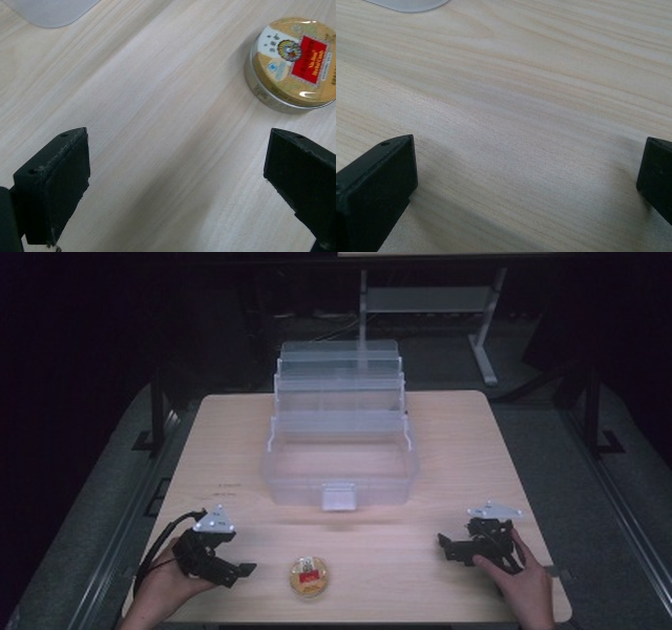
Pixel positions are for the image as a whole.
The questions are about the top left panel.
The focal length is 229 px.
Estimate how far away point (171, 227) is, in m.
0.145
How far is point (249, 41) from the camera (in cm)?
18.9
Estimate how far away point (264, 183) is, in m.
0.156
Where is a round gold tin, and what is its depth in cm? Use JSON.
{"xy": [301, 65], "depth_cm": 15.6}
